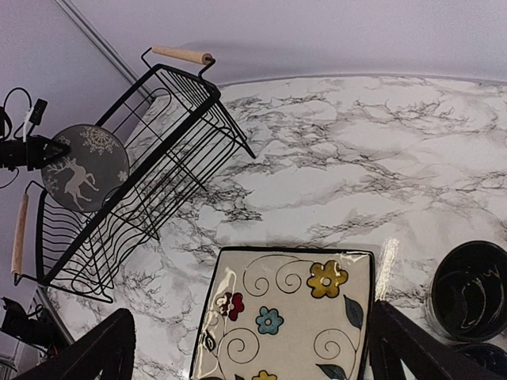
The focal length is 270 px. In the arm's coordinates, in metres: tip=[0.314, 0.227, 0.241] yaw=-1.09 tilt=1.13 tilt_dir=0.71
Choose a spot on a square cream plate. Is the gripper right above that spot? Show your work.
Square cream plate: at (287, 309)
Spot straight below the gripper: (337, 341)
Error right in the picture: about -0.056 m
Error up in the picture: about 0.047 m
Picture right, in the arm's axes = (cos(yaw), sin(yaw)) = (cos(-1.09), sin(-1.09)) = (0.462, -0.887)
Picture up, in the arm's axes = (-sin(yaw), cos(yaw)) = (0.887, 0.462)
Move = error right * picture right + error up * picture up = -0.056 * (0.462, -0.887) + 0.047 * (0.887, 0.462) = (0.016, 0.071) m
Target = tip + move = (0.314, 0.227) + (0.016, 0.071) = (0.330, 0.298) m
Distance to move = sqrt(0.016^2 + 0.071^2) = 0.073 m
Lined up (within 0.02 m)? 0.073 >= 0.02, so no
